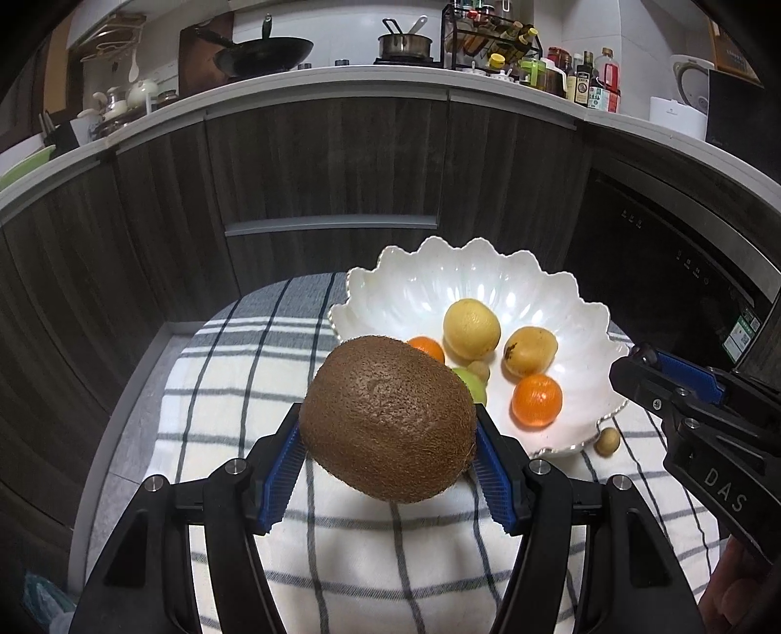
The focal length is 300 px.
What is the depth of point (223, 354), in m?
0.299
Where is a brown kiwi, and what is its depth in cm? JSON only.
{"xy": [386, 417], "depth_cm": 8.3}
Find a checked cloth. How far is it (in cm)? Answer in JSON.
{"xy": [351, 562], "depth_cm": 15.9}
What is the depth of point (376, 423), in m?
0.082
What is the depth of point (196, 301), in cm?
87.6
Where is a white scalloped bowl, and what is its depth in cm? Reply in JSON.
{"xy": [402, 300], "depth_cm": 33.4}
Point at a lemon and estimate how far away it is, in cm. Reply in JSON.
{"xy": [470, 326], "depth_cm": 26.4}
